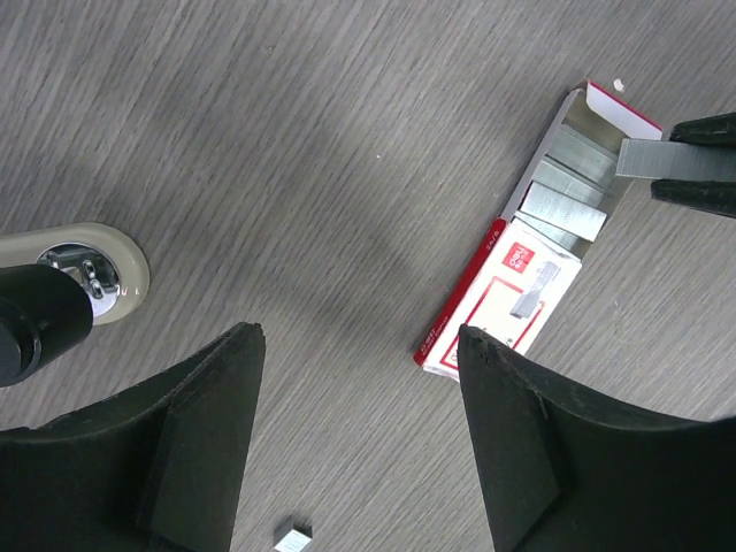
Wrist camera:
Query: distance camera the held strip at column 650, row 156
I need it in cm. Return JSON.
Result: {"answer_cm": 14.7}
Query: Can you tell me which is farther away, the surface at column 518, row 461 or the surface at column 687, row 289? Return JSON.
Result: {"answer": "surface at column 687, row 289"}
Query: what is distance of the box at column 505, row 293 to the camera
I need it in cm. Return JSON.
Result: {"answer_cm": 17.9}
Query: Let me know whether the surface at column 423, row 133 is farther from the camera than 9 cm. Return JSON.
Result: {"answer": true}
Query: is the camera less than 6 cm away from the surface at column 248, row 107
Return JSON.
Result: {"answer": false}
